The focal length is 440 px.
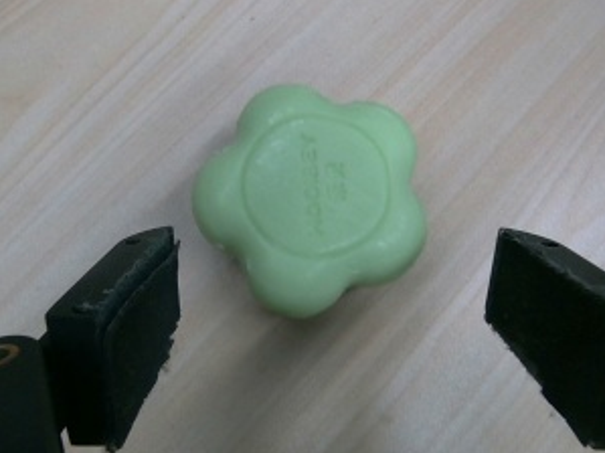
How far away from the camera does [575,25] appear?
166mm

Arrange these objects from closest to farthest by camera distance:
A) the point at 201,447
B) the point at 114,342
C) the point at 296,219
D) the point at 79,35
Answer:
the point at 114,342 → the point at 296,219 → the point at 201,447 → the point at 79,35

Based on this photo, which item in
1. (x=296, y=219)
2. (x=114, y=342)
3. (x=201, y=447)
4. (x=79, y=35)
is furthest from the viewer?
(x=79, y=35)

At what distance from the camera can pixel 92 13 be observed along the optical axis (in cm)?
15.7

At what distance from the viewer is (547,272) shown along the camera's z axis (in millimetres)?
79

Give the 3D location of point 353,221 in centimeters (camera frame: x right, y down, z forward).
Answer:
(1.3, -0.1, 11.1)

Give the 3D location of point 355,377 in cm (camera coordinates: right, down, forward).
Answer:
(1.6, 4.7, 13.8)

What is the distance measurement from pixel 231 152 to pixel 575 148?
0.123 metres

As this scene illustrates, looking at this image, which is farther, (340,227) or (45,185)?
(45,185)

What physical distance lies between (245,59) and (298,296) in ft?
0.303

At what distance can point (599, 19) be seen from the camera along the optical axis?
0.167 meters

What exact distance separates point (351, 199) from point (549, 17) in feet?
0.399

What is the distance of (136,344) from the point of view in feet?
0.241

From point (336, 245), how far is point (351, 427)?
0.206ft

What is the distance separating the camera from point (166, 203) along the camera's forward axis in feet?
0.476

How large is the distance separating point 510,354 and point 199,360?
0.326 feet

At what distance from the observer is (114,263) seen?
7.7cm

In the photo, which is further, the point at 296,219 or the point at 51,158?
the point at 51,158

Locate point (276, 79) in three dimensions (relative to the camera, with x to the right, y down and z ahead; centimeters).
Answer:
(-0.9, -5.2, 15.5)

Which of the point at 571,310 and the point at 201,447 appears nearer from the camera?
the point at 571,310

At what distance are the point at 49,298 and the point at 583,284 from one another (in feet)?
0.469

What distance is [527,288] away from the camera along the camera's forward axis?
8.4 centimetres

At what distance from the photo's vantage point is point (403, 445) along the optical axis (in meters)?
0.135
